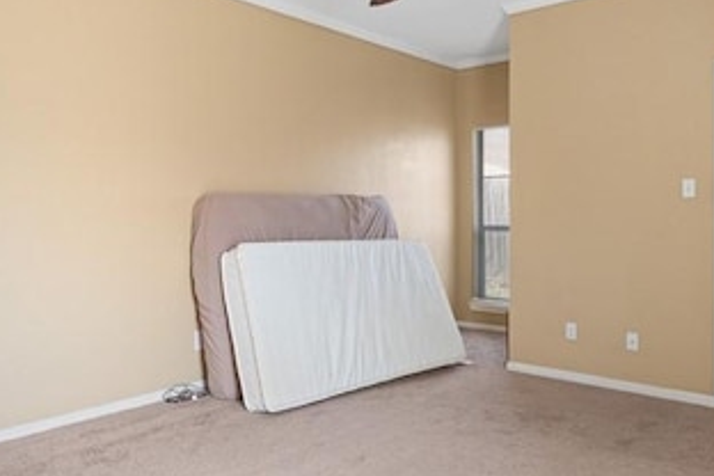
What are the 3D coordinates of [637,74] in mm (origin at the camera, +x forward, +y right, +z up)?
(4300, 1807, 1062)

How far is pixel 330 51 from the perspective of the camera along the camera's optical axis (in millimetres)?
5268

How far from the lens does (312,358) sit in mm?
4133

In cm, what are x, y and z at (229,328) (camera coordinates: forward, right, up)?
(411, -80, -56)

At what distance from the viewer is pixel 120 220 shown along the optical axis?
382cm

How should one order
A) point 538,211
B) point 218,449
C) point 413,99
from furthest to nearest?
point 413,99
point 538,211
point 218,449

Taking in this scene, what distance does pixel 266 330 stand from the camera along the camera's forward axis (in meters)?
4.00

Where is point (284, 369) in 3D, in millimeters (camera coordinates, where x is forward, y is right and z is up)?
(3962, -437, -784)

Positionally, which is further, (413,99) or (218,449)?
(413,99)

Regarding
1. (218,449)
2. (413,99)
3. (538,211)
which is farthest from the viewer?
(413,99)

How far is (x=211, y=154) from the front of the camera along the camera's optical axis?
4350 mm

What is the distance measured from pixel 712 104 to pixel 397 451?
9.15ft

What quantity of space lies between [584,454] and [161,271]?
2.58 meters

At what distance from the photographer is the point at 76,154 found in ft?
11.8

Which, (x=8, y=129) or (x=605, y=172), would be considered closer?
(x=8, y=129)

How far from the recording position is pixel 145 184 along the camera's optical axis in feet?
13.0

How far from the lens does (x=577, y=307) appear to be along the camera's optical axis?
4.60 metres

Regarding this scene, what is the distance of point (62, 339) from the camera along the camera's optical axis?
3558 mm

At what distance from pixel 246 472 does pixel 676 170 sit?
3.13m

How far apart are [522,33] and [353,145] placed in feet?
5.24

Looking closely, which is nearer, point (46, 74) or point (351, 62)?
point (46, 74)

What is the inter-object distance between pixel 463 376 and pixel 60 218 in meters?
2.87

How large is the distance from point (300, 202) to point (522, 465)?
2380 mm
